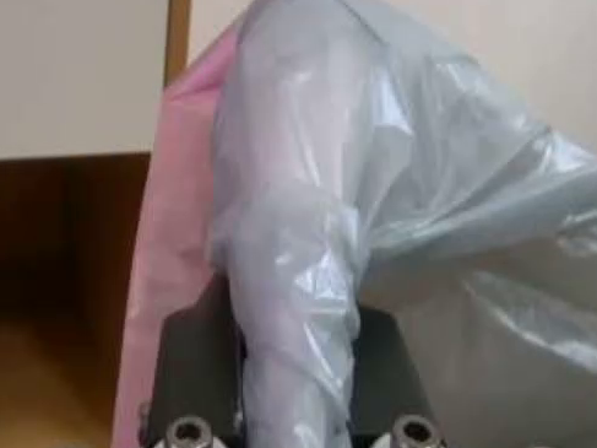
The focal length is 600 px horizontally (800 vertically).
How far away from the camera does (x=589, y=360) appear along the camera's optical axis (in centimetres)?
16.4

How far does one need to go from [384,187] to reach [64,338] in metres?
0.476

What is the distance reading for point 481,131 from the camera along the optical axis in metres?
0.137

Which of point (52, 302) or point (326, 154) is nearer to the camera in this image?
point (326, 154)

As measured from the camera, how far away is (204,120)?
0.136m

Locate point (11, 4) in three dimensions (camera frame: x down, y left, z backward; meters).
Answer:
(-0.079, 0.137, -0.274)

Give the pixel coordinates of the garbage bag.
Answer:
(411,204)

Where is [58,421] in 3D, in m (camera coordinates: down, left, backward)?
(0.120, 0.195, -0.456)

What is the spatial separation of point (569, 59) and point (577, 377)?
0.919 m

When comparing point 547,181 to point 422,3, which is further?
point 422,3

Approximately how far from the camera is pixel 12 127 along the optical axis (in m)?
0.294

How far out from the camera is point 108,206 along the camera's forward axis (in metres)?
0.476

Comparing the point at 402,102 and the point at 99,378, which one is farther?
the point at 99,378

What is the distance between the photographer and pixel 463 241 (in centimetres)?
13.9

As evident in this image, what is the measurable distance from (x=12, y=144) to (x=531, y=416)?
0.844 ft

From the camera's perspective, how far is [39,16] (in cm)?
28.3

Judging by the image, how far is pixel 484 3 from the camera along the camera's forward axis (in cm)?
87.2

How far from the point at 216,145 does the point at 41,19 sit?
0.210m
